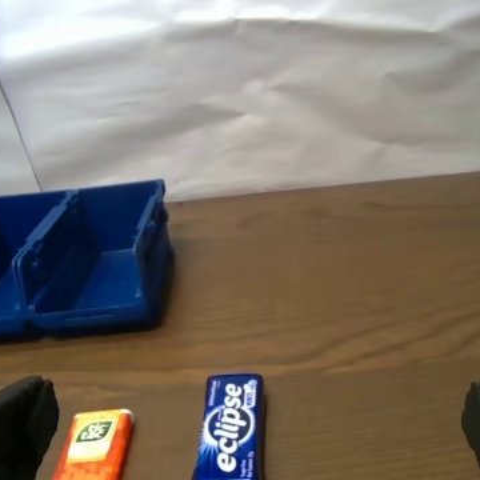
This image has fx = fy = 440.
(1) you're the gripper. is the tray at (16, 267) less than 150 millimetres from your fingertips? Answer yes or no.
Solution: No
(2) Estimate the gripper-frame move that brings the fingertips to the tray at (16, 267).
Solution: Left 203 millimetres; down 107 millimetres; forward 219 millimetres
